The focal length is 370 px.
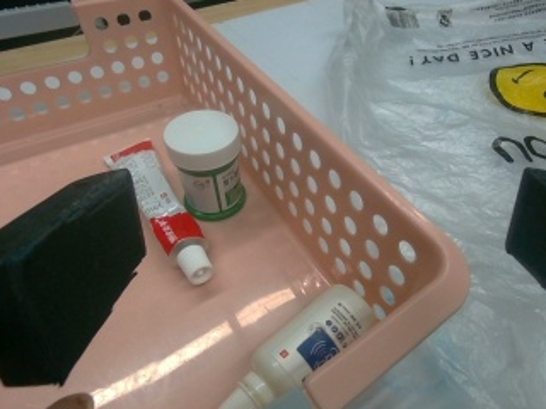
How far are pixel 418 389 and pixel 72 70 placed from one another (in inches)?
11.81

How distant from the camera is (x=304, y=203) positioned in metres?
0.194

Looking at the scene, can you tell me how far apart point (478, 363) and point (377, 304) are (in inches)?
2.40

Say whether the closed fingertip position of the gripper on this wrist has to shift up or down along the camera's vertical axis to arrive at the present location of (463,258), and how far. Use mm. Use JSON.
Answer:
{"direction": "down", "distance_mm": 22}

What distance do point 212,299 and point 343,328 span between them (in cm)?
7.6

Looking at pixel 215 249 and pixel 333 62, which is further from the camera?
pixel 333 62

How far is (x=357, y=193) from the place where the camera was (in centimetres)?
14.8

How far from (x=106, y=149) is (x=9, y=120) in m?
0.067

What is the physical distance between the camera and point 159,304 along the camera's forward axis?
0.198 metres

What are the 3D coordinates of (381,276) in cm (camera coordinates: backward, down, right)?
(-15.4, 3.1, 4.6)

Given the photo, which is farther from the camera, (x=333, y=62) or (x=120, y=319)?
(x=333, y=62)

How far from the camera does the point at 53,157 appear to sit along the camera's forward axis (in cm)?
28.0

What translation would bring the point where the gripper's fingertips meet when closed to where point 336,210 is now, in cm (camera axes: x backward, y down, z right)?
(-6.0, 0.7, 1.4)

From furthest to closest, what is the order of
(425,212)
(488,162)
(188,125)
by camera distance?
(488,162) → (425,212) → (188,125)

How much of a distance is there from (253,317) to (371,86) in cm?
23.7

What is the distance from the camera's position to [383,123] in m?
0.293

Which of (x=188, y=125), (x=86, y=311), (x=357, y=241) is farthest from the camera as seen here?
(x=188, y=125)

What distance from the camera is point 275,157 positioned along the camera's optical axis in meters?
0.205

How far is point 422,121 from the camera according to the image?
294 mm

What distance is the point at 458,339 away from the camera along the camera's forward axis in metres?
0.177

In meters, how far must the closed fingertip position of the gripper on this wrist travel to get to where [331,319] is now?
0.072

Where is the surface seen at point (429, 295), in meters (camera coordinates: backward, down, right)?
(-0.106, 0.027, 0.046)

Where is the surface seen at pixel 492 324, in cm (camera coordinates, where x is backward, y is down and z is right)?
(-18.1, 6.2, 11.4)

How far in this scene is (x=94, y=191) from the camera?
2.89 inches

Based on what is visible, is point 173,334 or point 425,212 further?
point 425,212

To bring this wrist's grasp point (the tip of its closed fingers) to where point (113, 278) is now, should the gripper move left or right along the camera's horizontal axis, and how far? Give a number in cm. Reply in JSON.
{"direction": "left", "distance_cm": 4.6}

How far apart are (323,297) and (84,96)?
0.241m
